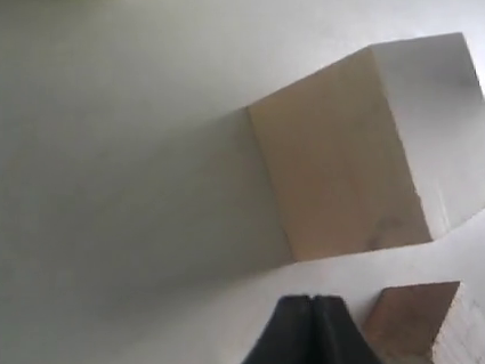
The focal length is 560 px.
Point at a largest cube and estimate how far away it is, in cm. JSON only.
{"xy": [382, 155], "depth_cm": 21.9}
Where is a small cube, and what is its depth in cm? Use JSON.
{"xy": [428, 332], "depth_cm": 26.5}
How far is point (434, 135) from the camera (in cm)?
22.7
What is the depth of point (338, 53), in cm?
33.1
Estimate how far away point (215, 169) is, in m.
0.253
